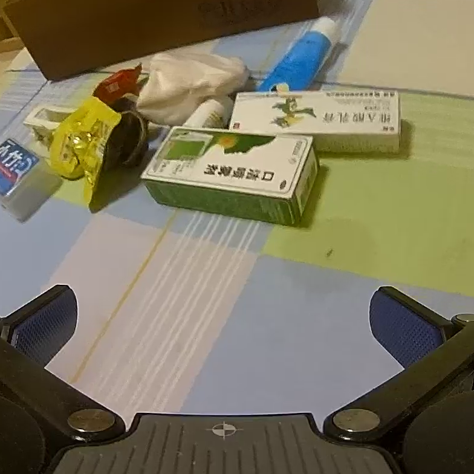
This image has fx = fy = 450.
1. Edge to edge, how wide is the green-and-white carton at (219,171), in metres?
0.060 metres
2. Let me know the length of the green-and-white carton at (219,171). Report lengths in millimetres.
119 millimetres
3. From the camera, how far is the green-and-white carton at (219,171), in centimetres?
31.0 centimetres
